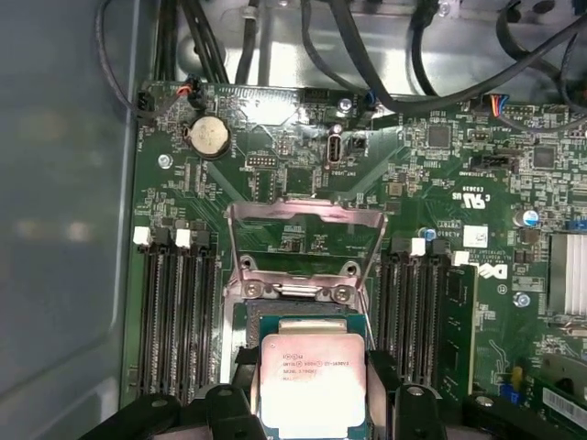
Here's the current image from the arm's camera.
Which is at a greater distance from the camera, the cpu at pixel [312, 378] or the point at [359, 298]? the point at [359, 298]
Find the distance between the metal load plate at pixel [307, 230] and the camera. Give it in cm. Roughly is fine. 20 centimetres
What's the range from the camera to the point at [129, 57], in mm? 188 millimetres
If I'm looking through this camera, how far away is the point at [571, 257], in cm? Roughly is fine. 18 centimetres
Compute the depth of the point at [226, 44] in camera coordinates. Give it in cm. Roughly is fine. 21 centimetres
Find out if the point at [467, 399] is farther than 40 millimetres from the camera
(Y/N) Y
